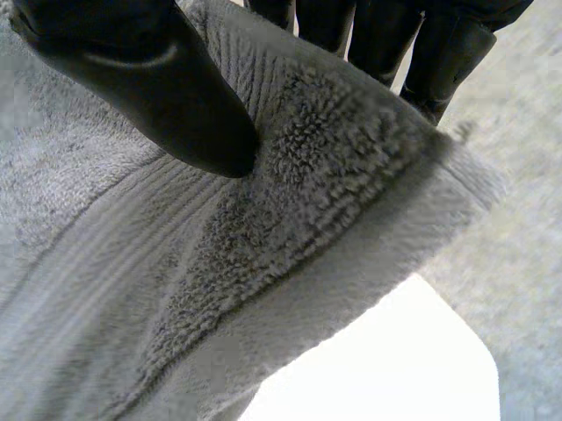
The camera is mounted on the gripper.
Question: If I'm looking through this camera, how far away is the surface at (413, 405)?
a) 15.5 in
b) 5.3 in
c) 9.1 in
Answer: a)

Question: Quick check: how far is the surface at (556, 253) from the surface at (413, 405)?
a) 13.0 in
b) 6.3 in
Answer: a)

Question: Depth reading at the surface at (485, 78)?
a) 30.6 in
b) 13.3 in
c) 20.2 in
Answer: c)

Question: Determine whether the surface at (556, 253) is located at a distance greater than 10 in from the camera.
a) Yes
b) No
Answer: a)

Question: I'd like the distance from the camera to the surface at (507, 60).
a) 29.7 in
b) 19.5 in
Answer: b)

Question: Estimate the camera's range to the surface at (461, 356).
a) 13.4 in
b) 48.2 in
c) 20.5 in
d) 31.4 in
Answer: c)

